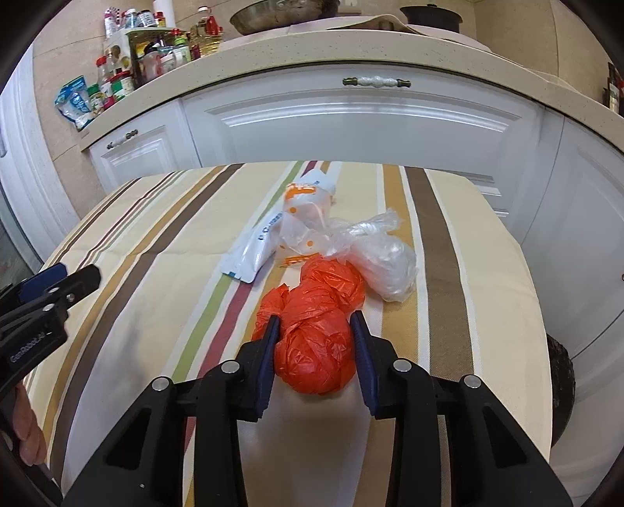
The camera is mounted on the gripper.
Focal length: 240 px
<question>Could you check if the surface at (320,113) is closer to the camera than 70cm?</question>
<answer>Yes</answer>
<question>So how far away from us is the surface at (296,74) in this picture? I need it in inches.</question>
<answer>That's 12.8in.</answer>
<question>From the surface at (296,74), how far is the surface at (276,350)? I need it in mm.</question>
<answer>434mm</answer>
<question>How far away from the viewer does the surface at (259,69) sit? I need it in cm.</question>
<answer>It's about 30.9cm away.</answer>
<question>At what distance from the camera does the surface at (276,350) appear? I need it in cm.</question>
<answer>The surface at (276,350) sits about 9.7cm away.</answer>
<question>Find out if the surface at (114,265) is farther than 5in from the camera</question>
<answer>Yes</answer>
